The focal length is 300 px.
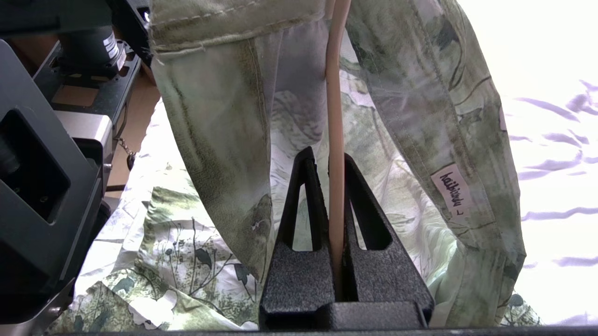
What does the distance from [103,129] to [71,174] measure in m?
0.12

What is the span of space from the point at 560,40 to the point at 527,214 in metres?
0.43

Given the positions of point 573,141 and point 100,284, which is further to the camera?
point 573,141

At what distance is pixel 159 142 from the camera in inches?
19.22

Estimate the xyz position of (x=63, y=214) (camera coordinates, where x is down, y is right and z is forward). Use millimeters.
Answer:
(58, -300, 378)

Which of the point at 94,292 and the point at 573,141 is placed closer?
the point at 94,292

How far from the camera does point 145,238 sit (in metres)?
0.35

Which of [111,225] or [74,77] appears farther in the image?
[74,77]

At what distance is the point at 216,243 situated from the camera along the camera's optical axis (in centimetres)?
33.1

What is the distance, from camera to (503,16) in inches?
25.06

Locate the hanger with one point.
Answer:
[334, 117]

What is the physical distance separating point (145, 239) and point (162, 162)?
0.14 m

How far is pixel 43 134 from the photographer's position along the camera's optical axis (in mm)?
330

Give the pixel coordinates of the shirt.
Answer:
[224,121]

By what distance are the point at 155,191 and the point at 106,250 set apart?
110 mm

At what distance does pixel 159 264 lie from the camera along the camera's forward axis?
1.084 ft

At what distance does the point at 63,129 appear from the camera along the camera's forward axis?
37.1 centimetres

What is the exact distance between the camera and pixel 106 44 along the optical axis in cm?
56.6

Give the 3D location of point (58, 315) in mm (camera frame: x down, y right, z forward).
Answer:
(180, -299, 370)
